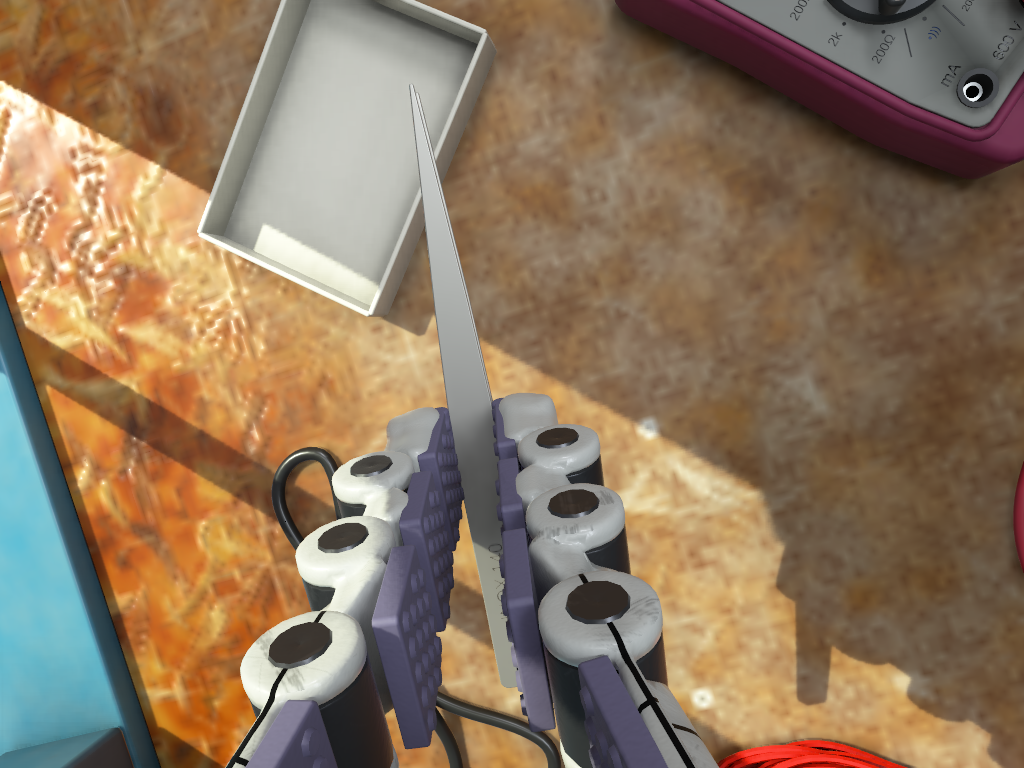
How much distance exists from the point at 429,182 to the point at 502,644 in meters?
0.105

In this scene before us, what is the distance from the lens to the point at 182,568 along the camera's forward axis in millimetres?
296

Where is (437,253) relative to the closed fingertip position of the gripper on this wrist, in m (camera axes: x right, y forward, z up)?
(-0.008, 0.004, 0.047)

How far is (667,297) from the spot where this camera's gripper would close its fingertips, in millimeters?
131

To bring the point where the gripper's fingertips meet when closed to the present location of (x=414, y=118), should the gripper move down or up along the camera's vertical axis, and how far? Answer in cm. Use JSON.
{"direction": "up", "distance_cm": 7.3}

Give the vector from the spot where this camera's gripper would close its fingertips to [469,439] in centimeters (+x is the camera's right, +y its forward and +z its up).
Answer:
(-0.2, 1.4, 0.8)

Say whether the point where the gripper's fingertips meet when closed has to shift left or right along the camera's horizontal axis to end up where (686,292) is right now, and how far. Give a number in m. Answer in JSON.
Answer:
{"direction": "right", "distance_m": 0.066}

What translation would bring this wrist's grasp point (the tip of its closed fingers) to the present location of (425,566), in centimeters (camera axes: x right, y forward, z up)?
(-0.7, -2.8, -0.9)

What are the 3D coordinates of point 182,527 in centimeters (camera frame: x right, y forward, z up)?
(-13.1, 29.4, -5.7)

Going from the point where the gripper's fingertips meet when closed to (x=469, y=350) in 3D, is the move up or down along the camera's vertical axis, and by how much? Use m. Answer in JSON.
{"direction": "up", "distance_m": 0.028}

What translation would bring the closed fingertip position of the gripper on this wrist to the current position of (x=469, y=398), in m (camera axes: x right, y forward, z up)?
(-0.002, 0.011, 0.017)

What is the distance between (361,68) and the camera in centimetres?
26.3

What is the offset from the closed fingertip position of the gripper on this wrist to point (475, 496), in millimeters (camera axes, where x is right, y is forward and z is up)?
(-1, 17, -5)

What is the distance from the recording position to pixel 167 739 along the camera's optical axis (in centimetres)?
30.4

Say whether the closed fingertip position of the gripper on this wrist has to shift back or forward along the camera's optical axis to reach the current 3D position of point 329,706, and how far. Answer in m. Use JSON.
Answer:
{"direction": "back", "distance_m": 0.062}

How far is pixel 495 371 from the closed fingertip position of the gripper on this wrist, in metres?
0.121

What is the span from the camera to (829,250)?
0.796 ft

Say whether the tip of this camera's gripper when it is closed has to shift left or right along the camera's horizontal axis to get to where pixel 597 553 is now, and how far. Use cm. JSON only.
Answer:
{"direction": "right", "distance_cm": 1.9}
